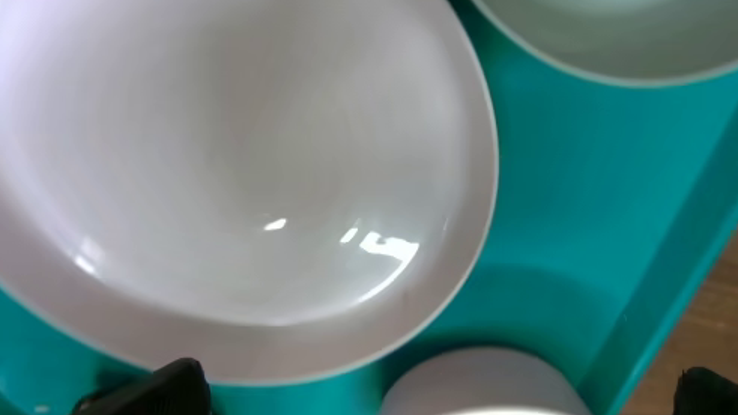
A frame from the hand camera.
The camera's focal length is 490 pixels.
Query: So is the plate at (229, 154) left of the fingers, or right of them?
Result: Should be left.
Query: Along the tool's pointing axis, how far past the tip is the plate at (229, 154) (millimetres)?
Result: The plate at (229, 154): 95 millimetres.
